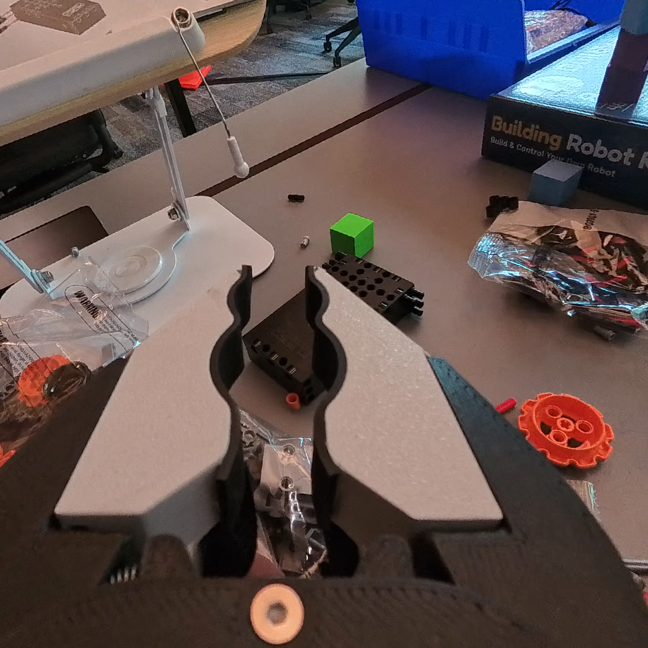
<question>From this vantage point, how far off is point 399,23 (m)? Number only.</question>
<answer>0.545</answer>
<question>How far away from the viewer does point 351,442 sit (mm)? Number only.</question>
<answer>76</answer>
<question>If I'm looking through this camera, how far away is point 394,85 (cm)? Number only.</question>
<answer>58.1</answer>
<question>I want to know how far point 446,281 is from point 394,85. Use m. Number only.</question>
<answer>0.390</answer>
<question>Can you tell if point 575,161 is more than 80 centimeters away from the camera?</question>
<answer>No</answer>
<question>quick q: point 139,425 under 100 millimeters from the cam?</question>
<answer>Yes</answer>
